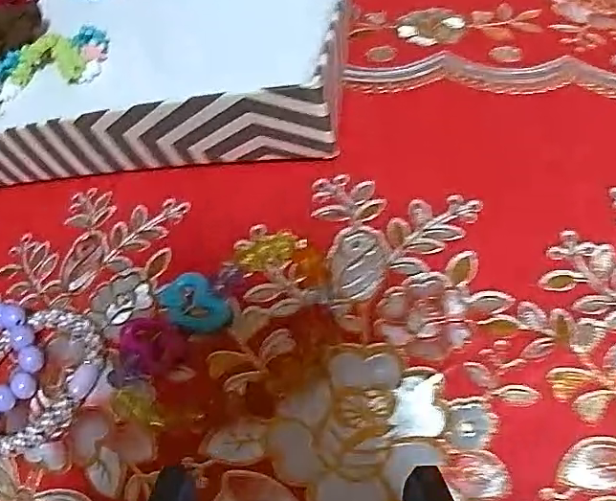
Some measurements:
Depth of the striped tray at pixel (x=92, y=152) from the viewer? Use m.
0.216 metres

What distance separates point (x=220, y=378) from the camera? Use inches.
6.9 inches

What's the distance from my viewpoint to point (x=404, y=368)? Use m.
0.166 metres

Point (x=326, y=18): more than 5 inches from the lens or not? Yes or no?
yes

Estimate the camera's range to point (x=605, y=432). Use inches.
5.6 inches

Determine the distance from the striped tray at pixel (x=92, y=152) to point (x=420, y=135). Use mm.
123 millimetres

